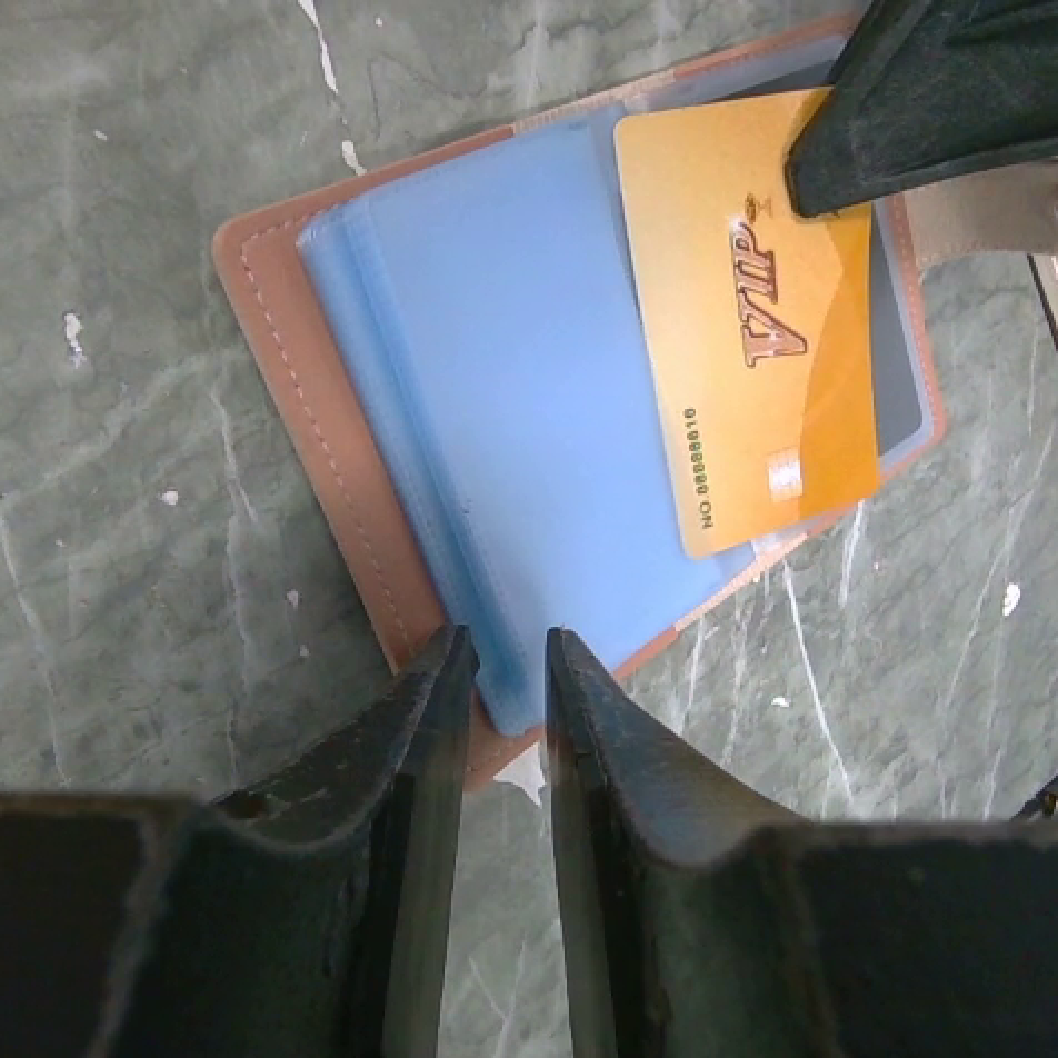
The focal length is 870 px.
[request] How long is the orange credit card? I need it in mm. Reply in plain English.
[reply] The physical length of the orange credit card comes to roughly 84 millimetres.
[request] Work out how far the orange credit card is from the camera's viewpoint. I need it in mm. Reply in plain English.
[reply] The z-distance from the camera to the orange credit card is 172 millimetres.
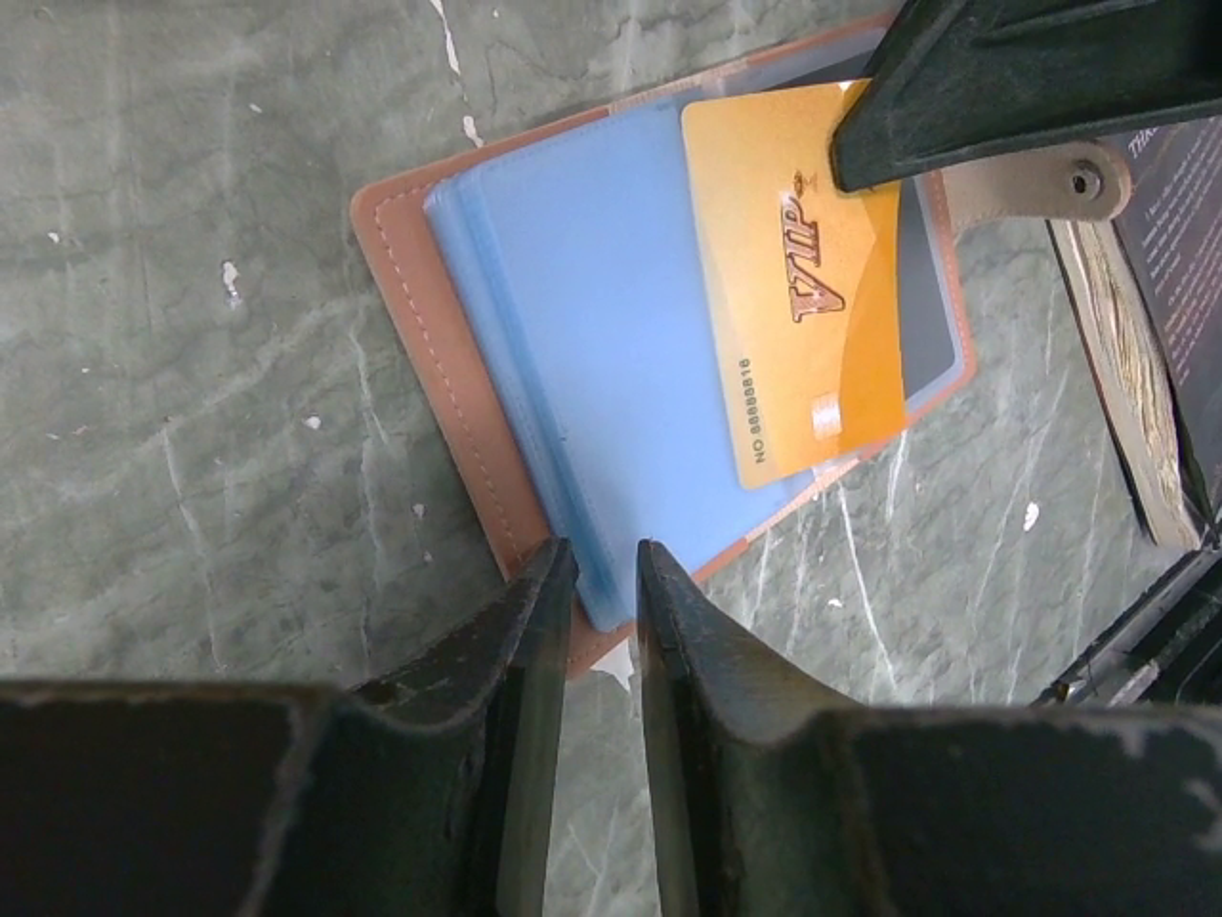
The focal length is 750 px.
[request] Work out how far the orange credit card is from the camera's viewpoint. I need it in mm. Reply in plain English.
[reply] The z-distance from the camera to the orange credit card is 169 millimetres.
